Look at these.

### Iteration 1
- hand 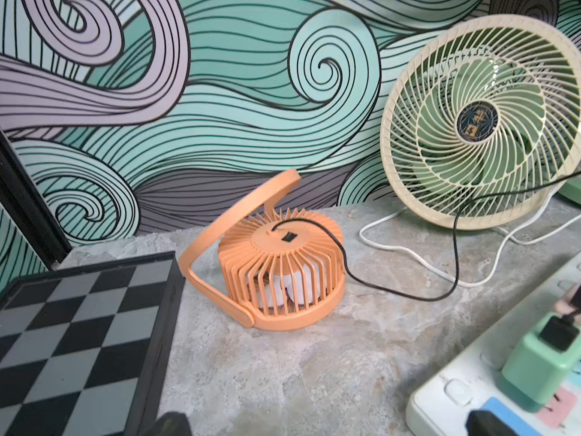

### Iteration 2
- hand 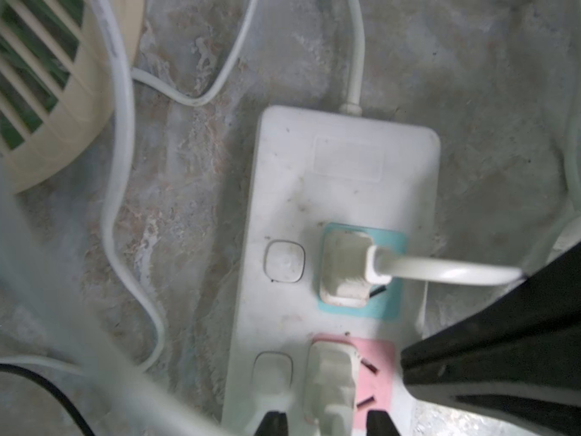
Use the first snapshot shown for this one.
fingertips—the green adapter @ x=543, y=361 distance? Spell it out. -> thirteen centimetres
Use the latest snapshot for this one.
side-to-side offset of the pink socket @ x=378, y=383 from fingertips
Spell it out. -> right two centimetres
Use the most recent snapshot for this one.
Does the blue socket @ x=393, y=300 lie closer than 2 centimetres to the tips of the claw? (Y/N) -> N
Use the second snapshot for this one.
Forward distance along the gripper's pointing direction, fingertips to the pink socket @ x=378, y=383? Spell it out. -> two centimetres
